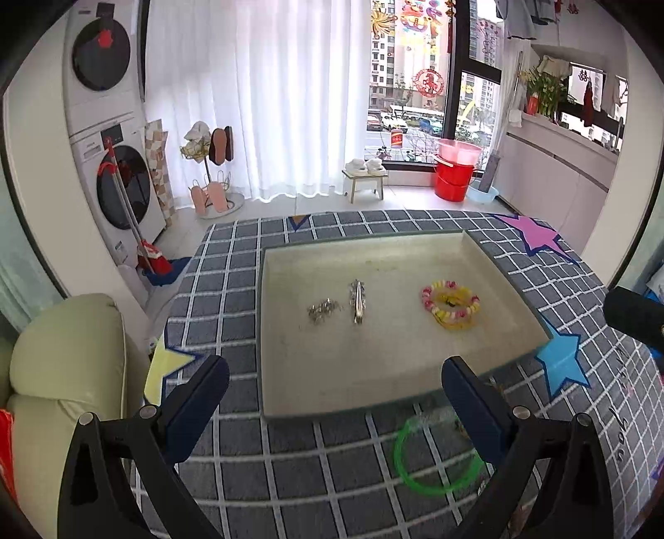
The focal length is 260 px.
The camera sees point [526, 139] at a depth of 1.34 m.
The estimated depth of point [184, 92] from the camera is 1.25 m.
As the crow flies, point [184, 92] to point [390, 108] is 1.50 m.
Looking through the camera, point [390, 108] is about 1.62 m away.
